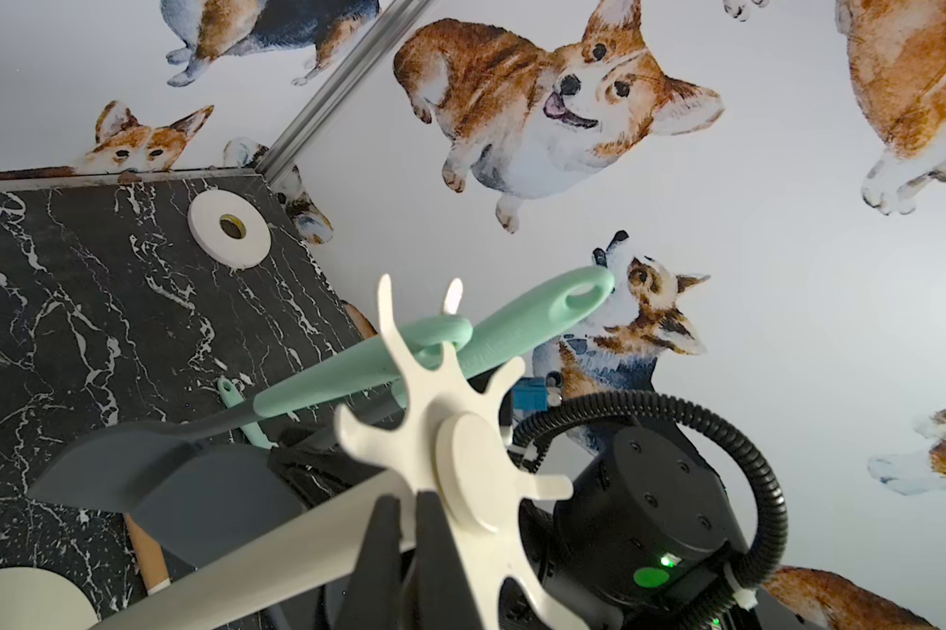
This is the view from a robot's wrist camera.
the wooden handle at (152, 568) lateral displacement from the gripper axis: left by 20.9 cm
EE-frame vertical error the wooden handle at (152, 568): down by 30.3 cm
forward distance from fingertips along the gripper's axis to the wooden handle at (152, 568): 17.3 cm
